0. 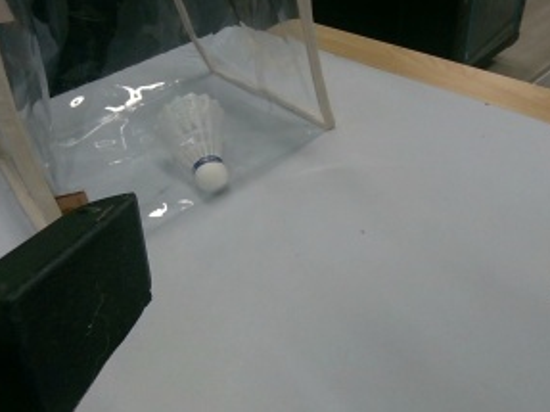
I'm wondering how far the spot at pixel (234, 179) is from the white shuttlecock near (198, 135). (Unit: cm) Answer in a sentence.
My estimate is 4.6 cm.

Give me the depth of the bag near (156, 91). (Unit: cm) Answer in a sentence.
The bag near (156, 91) sits about 50.2 cm away.

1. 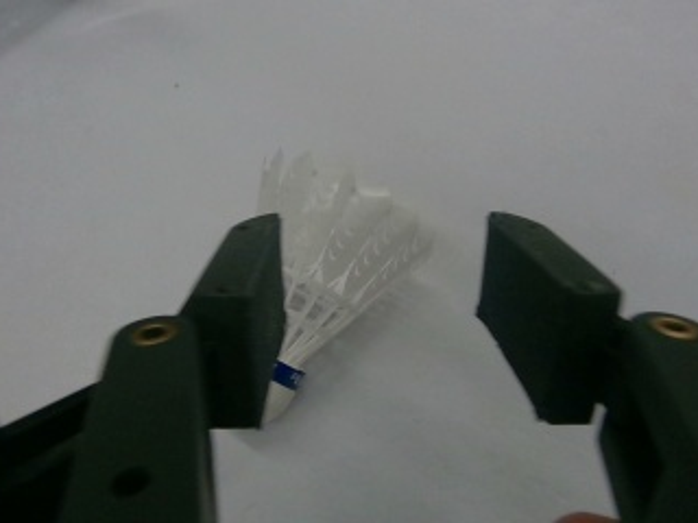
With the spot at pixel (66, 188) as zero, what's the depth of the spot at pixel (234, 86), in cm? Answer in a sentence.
That's about 3.3 cm.

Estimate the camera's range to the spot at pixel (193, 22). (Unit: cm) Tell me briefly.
Close to 27.7 cm.

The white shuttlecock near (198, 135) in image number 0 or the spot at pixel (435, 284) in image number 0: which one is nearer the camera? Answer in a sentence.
The spot at pixel (435, 284) in image number 0 is closer to the camera.

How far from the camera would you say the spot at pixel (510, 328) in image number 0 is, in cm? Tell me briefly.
About 21.8 cm.

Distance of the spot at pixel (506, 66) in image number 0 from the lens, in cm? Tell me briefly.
Maybe 185.5 cm.

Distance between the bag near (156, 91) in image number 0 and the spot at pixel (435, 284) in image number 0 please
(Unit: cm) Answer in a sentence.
I get 39.1 cm.

